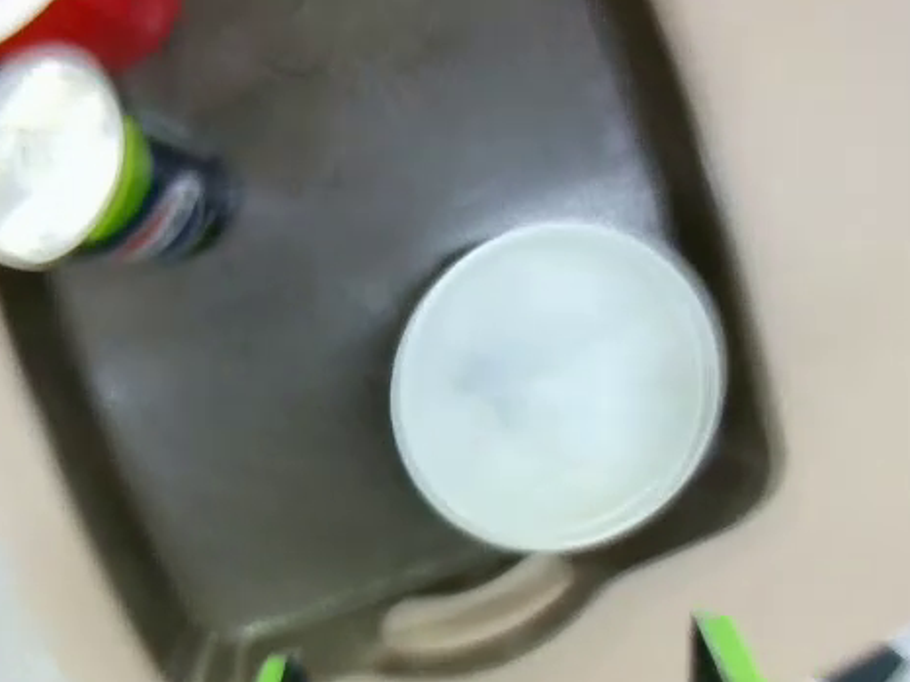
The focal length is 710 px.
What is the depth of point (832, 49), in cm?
30.0
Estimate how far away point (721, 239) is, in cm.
29.5
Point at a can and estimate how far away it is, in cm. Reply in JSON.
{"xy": [65, 178], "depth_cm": 15.5}
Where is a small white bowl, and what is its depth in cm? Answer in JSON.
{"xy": [559, 370], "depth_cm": 28.2}
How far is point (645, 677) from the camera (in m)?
0.340
